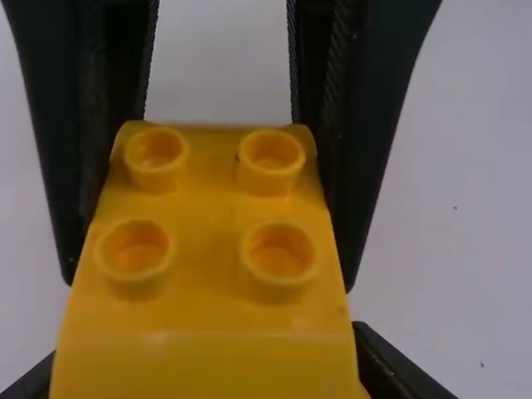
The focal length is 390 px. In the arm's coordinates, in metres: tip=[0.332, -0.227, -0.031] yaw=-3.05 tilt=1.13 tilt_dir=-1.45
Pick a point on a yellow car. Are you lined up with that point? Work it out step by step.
Yellow car: at (210, 294)
Going straight down, the gripper lands at: (220, 349)
Error right in the picture ≈ 0.003 m
Error up in the picture ≈ -0.011 m, ignoring height (the point only appears above the landing spot because of the viewpoint)
Picture right, in the arm's axes = (cos(yaw), sin(yaw)) = (cos(-3.05), sin(-3.05)) = (-0.996, -0.091)
Picture up, in the arm's axes = (-sin(yaw), cos(yaw)) = (0.091, -0.996)
Move = error right * picture right + error up * picture up = 0.003 * (-0.996, -0.091) + (-0.011) * (0.091, -0.996) = (-0.004, 0.011) m
Target = tip + move = (0.332, -0.227) + (-0.004, 0.011) = (0.328, -0.216) m
Distance to move = sqrt((-0.004)^2 + 0.011^2) = 0.012 m
Lined up (within 0.02 m)? 0.012 < 0.02, so yes
